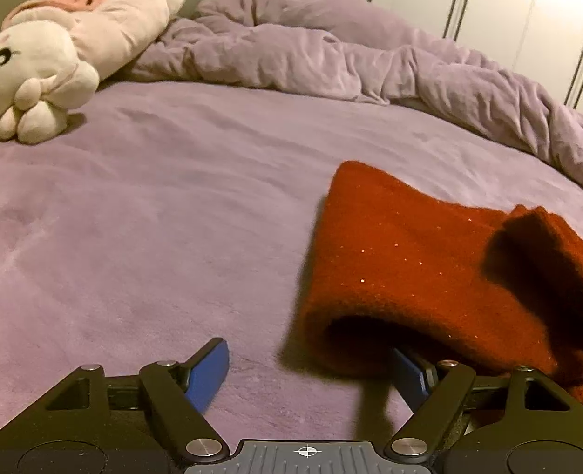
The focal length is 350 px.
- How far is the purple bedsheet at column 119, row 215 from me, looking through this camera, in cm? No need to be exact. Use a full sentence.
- The z-distance from the camera to the purple bedsheet at column 119, row 215 is 23 centimetres.
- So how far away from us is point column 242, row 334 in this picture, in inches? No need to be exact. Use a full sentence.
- Measured from the camera, point column 242, row 334 is 6 inches away.
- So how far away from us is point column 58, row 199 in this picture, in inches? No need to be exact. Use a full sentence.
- In this image, the depth of point column 58, row 199 is roughly 9 inches.
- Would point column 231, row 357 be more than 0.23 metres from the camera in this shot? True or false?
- false
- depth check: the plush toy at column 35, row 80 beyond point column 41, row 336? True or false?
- true
